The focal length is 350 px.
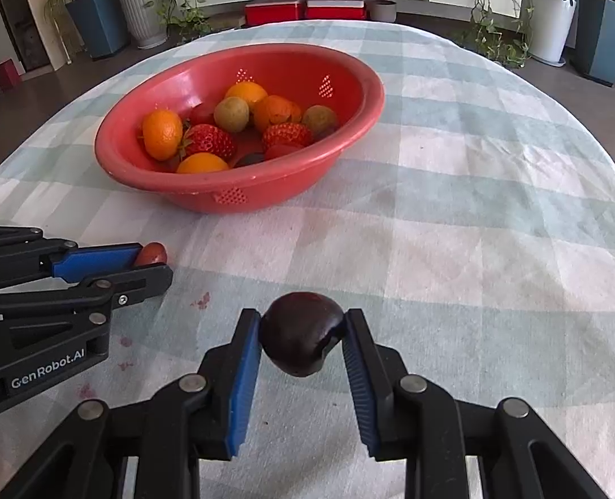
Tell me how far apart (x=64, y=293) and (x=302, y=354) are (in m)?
0.10

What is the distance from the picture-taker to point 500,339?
0.15m

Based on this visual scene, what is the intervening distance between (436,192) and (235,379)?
18.3 centimetres

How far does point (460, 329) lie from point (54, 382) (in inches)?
6.97

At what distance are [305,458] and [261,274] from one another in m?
0.10

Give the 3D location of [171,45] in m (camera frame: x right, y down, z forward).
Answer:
(-0.861, -1.287, 1.798)

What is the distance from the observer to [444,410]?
0.227 feet

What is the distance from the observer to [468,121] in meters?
0.27

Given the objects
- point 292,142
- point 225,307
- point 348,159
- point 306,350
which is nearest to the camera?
point 306,350

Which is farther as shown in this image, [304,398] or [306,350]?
[304,398]

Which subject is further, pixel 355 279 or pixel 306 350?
pixel 355 279

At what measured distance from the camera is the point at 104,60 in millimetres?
1929

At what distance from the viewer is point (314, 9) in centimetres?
167.9

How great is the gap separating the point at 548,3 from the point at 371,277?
200.0 centimetres

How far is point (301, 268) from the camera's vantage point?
0.19m

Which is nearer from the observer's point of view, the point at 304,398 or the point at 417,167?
the point at 304,398

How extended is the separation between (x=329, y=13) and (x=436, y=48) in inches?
67.68

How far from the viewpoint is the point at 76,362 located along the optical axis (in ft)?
0.32

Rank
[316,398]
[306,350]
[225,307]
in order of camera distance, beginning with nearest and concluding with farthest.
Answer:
[306,350], [316,398], [225,307]

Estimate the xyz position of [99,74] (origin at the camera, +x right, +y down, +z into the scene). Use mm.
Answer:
(-1375, -1142, 1768)

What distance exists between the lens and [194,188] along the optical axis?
15.0cm

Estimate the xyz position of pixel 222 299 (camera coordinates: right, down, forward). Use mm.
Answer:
(-45, 27, 181)

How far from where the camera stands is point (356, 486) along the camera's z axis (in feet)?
0.39
